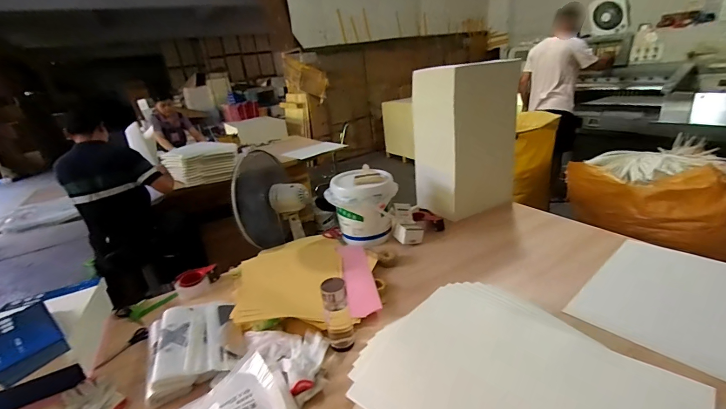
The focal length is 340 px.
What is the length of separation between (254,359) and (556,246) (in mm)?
1054

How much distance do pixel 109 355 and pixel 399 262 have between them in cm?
89.3

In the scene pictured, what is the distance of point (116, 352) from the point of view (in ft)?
3.12

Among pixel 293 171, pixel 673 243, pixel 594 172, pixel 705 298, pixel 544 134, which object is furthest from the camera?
pixel 293 171

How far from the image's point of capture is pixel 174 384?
0.77 m

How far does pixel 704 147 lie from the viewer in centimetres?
172.8

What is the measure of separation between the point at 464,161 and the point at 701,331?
0.84 metres

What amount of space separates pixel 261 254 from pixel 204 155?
4.180 feet

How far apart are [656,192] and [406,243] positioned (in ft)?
3.69

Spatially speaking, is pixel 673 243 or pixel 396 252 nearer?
pixel 396 252

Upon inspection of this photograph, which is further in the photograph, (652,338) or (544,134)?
(544,134)

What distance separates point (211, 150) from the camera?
2292mm

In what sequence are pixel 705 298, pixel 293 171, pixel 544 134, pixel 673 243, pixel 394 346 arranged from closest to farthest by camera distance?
pixel 394 346
pixel 705 298
pixel 673 243
pixel 544 134
pixel 293 171

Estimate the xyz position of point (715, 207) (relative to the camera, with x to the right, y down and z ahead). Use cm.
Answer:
(142.5, 1.0, 138.1)

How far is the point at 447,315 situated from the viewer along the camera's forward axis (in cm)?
83.0

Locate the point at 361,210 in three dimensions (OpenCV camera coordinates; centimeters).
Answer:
(-0.6, 2.3, 127.4)

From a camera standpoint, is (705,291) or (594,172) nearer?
(705,291)

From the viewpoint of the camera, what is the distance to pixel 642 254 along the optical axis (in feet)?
3.58

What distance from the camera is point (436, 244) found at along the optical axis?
1299 mm

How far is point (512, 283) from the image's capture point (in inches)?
41.78

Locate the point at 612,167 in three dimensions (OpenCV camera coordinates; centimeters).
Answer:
(131.8, -19.8, 180.6)

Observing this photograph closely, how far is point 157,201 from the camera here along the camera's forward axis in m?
1.95

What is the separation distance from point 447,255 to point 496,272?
0.18 m
